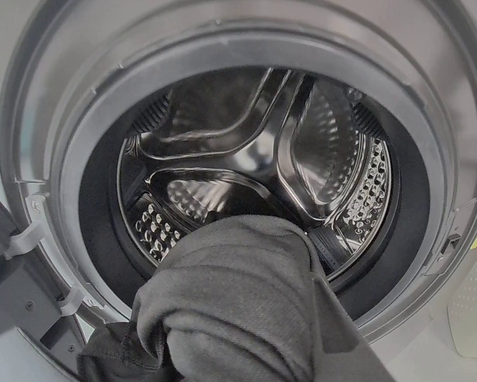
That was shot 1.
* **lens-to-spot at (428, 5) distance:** 2.0 inches
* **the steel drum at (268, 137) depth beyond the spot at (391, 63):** 11.8 inches
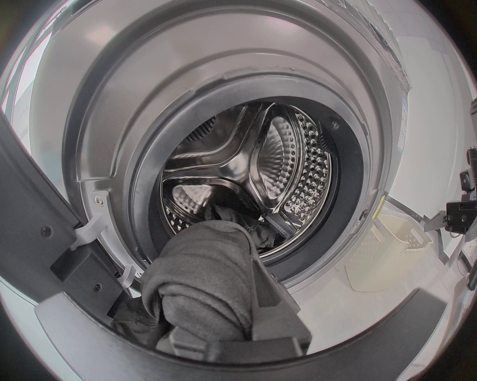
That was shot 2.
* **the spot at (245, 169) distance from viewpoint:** 15.4 inches
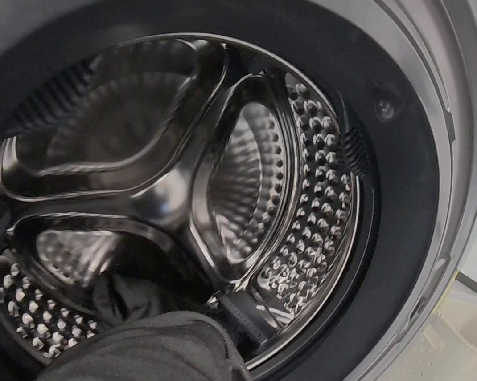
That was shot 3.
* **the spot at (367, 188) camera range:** 7.0 inches
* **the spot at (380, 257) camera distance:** 6.9 inches
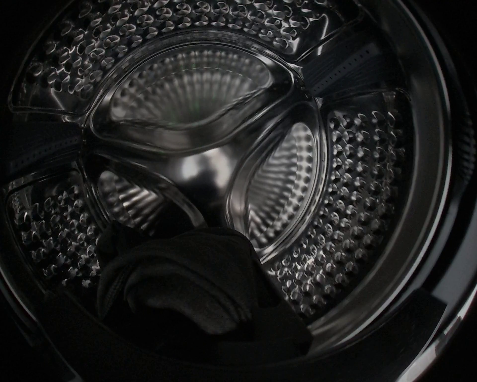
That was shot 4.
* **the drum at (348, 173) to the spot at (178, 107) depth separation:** 1.3 inches
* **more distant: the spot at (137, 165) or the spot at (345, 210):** The spot at (345, 210)
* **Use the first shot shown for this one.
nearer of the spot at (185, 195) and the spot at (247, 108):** The spot at (247, 108)
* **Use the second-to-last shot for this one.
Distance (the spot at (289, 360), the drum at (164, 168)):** 11.6 inches
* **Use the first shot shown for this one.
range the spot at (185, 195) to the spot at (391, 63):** 17.2 inches
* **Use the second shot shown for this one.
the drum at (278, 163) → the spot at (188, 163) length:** 11.7 inches
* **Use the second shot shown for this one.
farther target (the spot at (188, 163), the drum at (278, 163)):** The drum at (278, 163)
